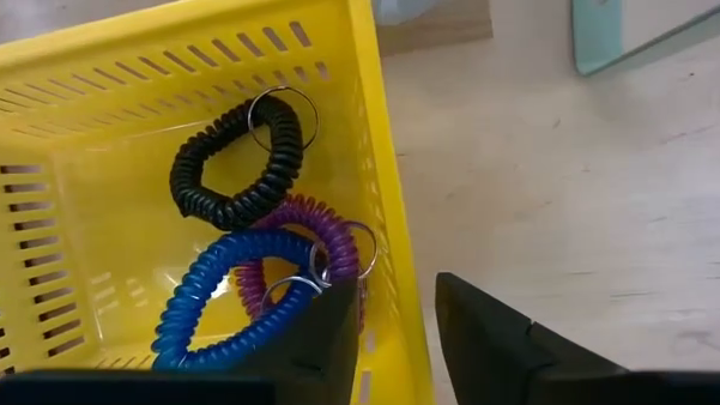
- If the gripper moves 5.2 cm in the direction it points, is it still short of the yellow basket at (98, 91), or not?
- nope
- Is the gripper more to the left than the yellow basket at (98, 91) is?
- nope
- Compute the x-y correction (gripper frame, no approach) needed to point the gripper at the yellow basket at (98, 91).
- left 9.3 cm / up 5.2 cm
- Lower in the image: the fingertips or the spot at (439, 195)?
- the fingertips
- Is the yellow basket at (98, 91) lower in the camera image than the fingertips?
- nope
